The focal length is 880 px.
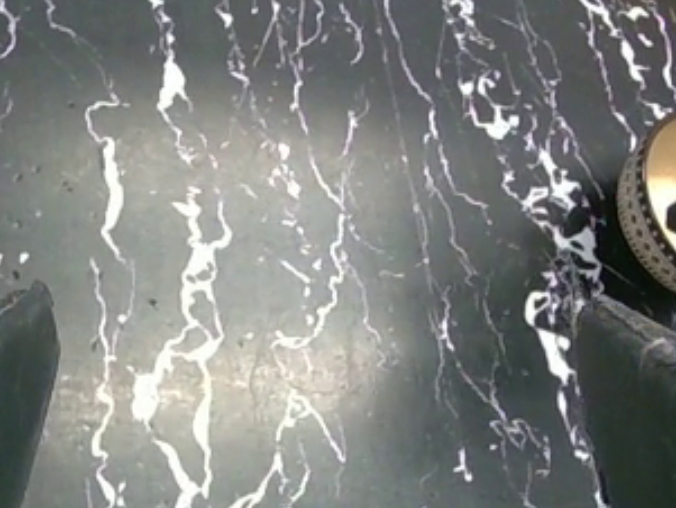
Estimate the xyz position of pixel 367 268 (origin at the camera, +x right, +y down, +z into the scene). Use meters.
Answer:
(0.015, 0.007, 0.460)

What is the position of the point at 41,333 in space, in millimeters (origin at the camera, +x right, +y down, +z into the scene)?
(-47, 13, 141)

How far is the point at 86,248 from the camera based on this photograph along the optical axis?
1.364 feet

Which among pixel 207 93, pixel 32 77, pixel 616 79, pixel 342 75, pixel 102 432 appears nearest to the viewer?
pixel 102 432

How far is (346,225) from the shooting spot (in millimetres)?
464

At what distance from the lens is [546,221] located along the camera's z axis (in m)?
0.506

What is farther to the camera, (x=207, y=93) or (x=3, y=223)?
(x=207, y=93)

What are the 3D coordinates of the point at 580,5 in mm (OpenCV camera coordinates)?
(158, -162, 567)

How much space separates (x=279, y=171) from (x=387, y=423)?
139 millimetres

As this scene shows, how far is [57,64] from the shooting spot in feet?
1.437

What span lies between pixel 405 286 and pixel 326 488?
11.1cm

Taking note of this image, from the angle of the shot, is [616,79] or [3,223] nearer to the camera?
[3,223]

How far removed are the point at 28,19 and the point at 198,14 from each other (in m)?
0.090

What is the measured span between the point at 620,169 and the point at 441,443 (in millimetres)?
210

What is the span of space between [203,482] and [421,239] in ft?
0.555

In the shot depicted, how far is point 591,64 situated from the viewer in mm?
554

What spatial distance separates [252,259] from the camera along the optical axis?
44.1cm

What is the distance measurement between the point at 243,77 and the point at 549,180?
187 mm

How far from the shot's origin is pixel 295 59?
48.4 cm

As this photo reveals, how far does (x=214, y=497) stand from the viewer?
1.317 ft

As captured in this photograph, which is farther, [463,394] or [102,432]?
[463,394]

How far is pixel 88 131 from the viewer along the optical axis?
1.421 ft

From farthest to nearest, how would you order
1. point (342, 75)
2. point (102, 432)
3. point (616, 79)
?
point (616, 79), point (342, 75), point (102, 432)
